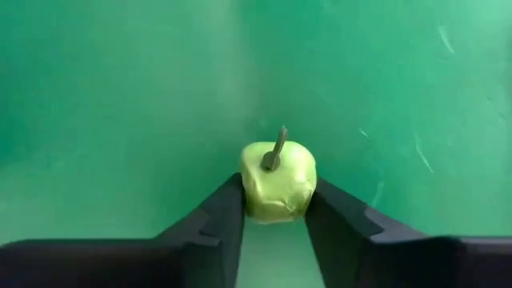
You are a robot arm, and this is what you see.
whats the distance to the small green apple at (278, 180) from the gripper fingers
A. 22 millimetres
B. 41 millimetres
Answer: A
